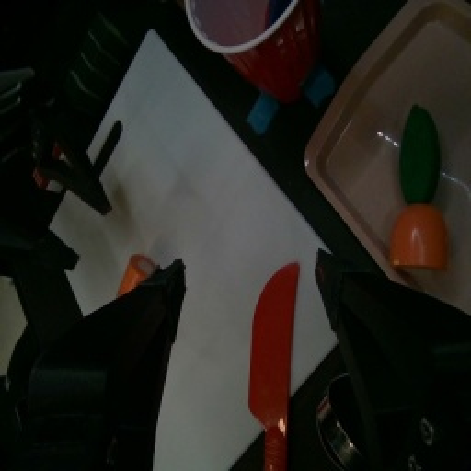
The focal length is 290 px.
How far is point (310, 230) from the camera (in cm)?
29.8
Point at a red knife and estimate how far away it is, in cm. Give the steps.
Pixel: (273, 328)
Edge pixels: (252, 365), (290, 367)
Apparent span = √((290 − 252)² + (367 − 365)²) = 38 px
Physical span ≈ 4.1 cm
Depth = focal length × physical span / apparent span = 290 × 4.1 / 38 = 31.3 cm
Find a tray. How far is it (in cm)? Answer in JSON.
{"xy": [422, 57], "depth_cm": 26.3}
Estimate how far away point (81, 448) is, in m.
0.066
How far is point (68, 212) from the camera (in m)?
0.491
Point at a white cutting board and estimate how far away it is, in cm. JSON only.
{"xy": [179, 183], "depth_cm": 38.3}
